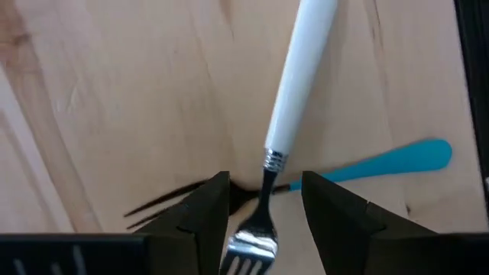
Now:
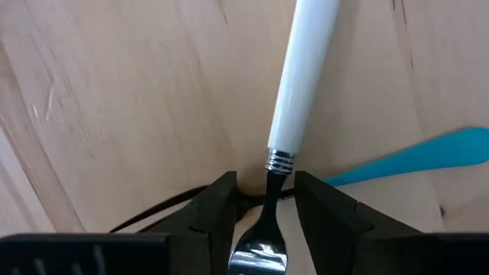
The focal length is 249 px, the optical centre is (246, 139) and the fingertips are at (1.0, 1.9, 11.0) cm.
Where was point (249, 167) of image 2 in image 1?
[247, 164]
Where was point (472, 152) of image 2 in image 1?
[434, 159]
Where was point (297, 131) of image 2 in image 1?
[291, 134]
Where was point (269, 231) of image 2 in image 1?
[263, 220]
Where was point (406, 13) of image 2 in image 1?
[383, 38]
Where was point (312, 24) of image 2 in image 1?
[306, 45]
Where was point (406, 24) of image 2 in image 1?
[382, 46]
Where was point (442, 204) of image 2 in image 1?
[408, 204]
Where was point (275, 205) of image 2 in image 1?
[268, 199]
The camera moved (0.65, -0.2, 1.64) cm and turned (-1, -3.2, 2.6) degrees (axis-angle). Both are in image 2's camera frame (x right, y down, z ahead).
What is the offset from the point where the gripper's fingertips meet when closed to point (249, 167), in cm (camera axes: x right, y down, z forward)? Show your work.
Match in image 1: (247, 164)
Lens distortion: small
Corrected for the turn = (247, 164) rotated by (1, 3.2, -2.6) degrees = (262, 159)
Shift in x = 262 - 249 = 13 px
Pixels from centre = 262 - 246 = 16 px
Depth = (focal length * move right - pixels from centre * move ahead) / shift = (249 * 0.65 - 16 * 1.64) / 13 = (161.85 - 26.24) / 13 = 135.61 / 13 = 10.4 cm
Right of the camera = (x - centre x) * depth / focal length = (249 - 246) * 10.4 / 249 = 0.1 cm
Down from the camera = (y - centre y) * depth / focal length = (167 - 139) * 10.4 / 249 = 1.2 cm
From the fingertips = (right, down, depth) - fingertips = (0.1, 1.2, 10.4) - (1.0, 1.9, 11.0) = (-0.9, -0.7, -0.6) cm
Would closing now pinch that exact spot? yes
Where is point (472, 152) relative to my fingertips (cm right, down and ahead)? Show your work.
Match in image 1: (434, 159)
Lens distortion: small
Corrected for the turn = (434, 159) rotated by (1, 3.2, -2.6) degrees = (457, 146)
Shift in x = 457 - 472 = -15 px
Pixels from centre = 457 - 246 = 211 px
Depth = (focal length * move right - pixels from centre * move ahead) / shift = (249 * 0.65 - 211 * 1.64) / (-15) = (161.85 - 346.04) / (-15) = -184.19 / (-15) = 12.3 cm
Right of the camera ≈ 11.4 cm
Down from the camera ≈ 0.6 cm
From the fingertips = (right, down, depth) - fingertips = (11.4, 0.6, 12.3) - (1.0, 1.9, 11.0) = (10.4, -1.3, 1.3) cm
Would closing now pinch that exact spot? no
